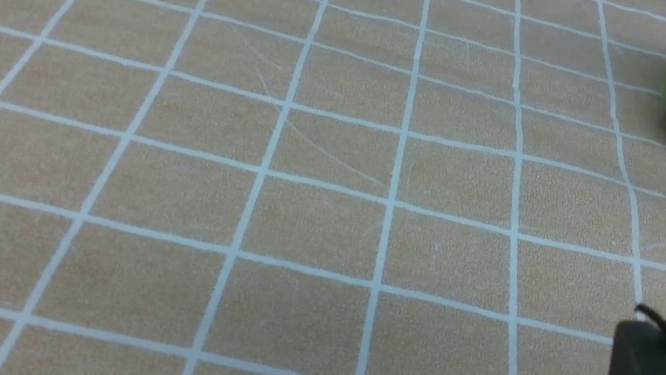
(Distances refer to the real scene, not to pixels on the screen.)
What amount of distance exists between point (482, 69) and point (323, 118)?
91mm

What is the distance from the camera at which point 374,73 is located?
1.084 ft

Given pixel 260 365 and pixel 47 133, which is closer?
pixel 260 365

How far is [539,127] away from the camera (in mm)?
327

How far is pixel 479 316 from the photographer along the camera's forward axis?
250mm

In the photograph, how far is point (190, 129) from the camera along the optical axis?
28.6 centimetres

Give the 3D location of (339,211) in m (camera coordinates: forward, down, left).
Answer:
(0.271, 0.009, -0.002)

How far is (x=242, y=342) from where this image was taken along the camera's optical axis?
0.228m

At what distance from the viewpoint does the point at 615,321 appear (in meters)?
0.259

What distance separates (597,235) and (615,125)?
0.076m

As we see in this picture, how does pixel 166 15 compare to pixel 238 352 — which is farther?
pixel 166 15

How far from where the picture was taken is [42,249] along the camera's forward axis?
23.8 cm

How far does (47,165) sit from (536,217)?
17.6 centimetres

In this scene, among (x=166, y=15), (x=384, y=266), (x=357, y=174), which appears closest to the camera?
(x=384, y=266)

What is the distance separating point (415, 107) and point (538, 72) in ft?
0.255

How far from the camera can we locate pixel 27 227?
9.57 inches

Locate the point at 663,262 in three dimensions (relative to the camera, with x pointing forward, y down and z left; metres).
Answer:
(0.283, 0.029, -0.129)

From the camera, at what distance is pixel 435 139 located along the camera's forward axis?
0.308 metres

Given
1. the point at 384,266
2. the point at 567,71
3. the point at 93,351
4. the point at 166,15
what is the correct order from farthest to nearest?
the point at 567,71 > the point at 166,15 > the point at 384,266 > the point at 93,351

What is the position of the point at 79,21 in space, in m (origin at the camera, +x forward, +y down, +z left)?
(0.316, -0.067, 0.101)

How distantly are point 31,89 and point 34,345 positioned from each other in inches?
4.22

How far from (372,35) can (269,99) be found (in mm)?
72

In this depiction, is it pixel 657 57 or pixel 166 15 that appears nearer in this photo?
pixel 166 15
